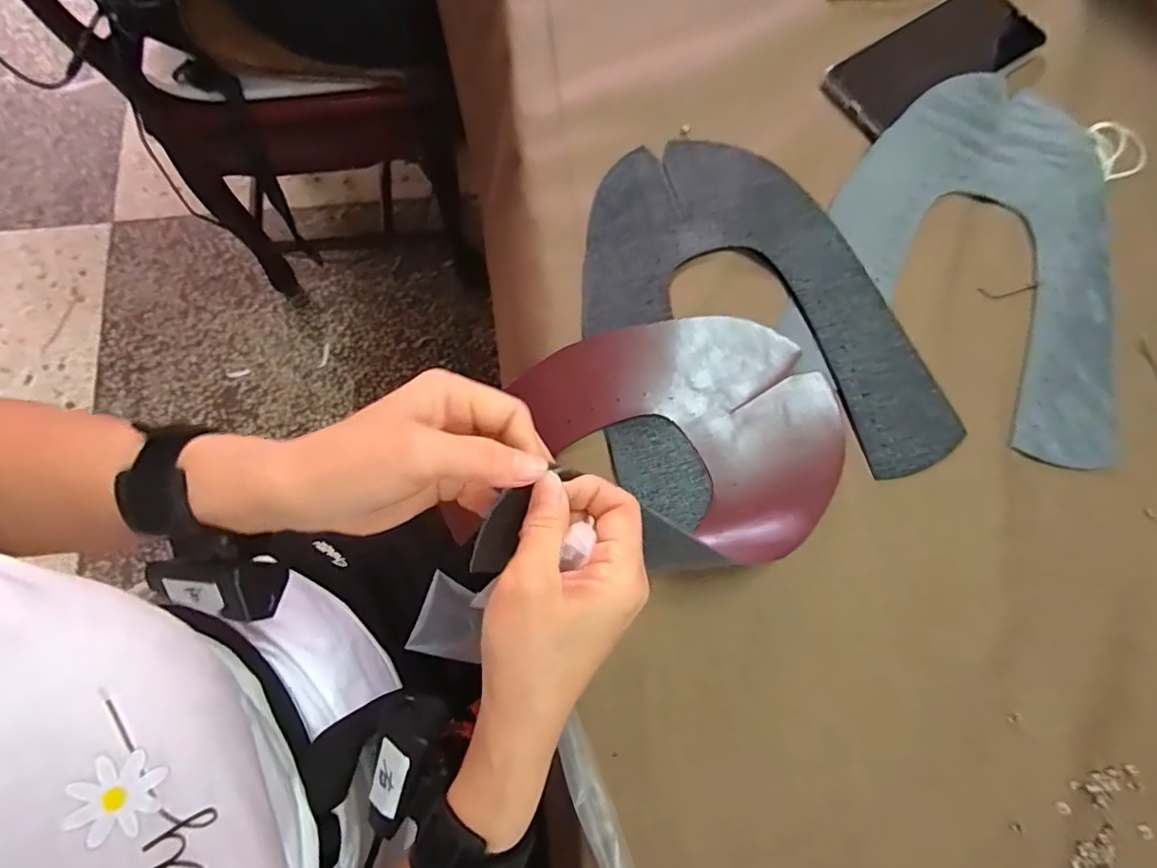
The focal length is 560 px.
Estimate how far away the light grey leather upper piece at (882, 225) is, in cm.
38.7
